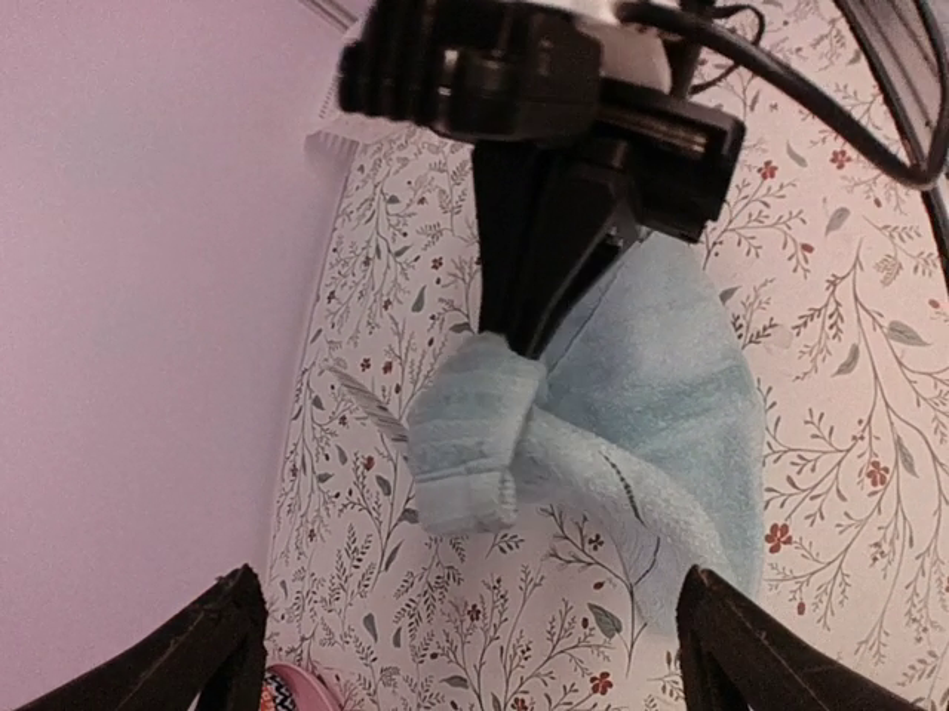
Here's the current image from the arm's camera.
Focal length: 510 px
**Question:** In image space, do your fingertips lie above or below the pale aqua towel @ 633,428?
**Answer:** below

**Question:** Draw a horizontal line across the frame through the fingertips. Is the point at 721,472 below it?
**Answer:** no

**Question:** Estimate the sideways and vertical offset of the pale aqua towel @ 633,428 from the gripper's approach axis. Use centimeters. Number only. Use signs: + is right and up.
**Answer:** +12.0, -12.0

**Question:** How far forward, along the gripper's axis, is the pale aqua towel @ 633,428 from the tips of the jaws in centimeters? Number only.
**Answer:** 23.6

